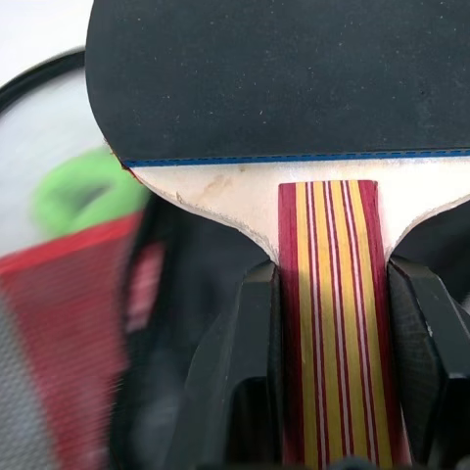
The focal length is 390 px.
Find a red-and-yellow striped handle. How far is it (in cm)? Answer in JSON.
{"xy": [332, 324], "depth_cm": 8.0}
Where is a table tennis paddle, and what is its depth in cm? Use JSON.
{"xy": [322, 79], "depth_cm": 10.5}
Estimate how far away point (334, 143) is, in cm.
10.4
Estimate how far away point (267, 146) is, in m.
0.105
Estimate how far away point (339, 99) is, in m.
0.105
